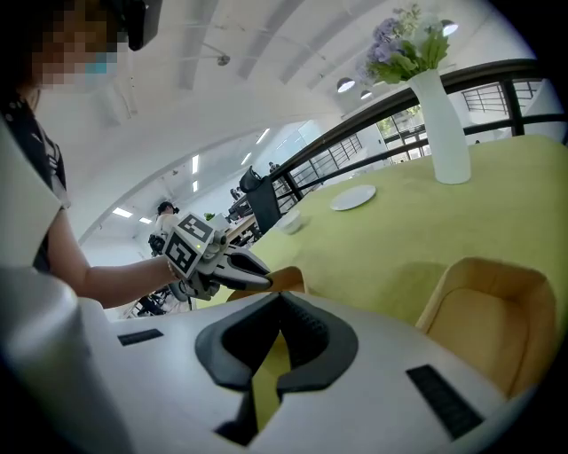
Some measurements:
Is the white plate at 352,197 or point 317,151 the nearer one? the white plate at 352,197
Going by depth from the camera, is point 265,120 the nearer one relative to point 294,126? yep
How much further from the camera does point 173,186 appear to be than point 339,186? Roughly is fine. around 3.3 m
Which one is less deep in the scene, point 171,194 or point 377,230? point 377,230
